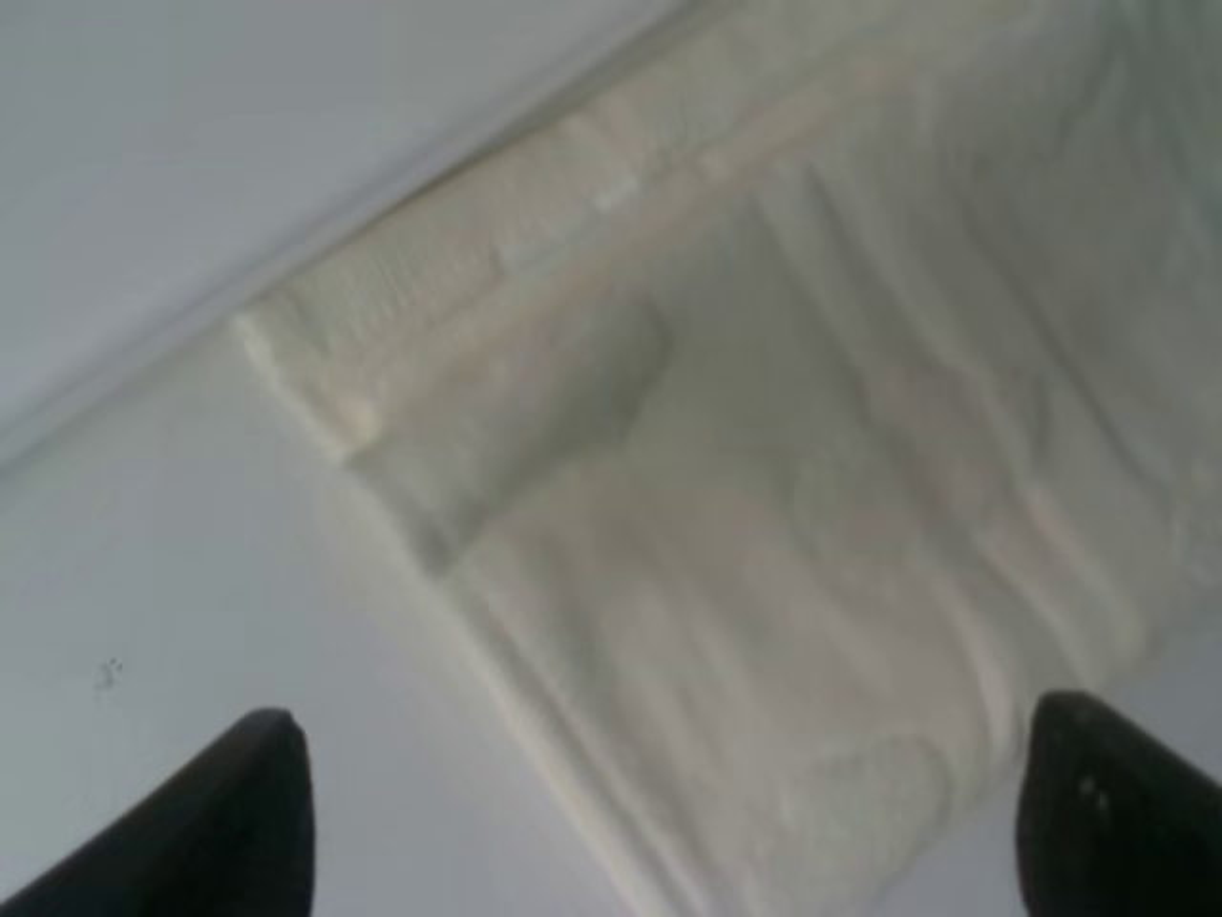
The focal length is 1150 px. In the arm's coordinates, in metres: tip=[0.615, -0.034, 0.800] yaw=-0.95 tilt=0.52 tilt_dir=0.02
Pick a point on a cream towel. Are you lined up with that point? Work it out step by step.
Cream towel: at (778, 402)
Spot straight below the gripper: (543, 676)
Offset right in the image ≈ 0.036 m
Offset up in the image ≈ 0.040 m
Image right, in the arm's axes = (cos(yaw), sin(yaw)) = (cos(-0.95), sin(-0.95)) = (0.582, -0.813)
Image up, in the arm's axes = (-sin(yaw), cos(yaw)) = (0.813, 0.582)
Move = offset right · image right + offset up · image up = 0.036 · (0.582, -0.813) + 0.040 · (0.813, 0.582) = (0.053, -0.006) m
Target = tip + move = (0.615, -0.034) + (0.053, -0.006) = (0.668, -0.040) m
Length of the move = √(0.053² + (-0.006)²) = 0.053 m
Lined up (within 0.02 m)? 0.053 ≥ 0.02, so no
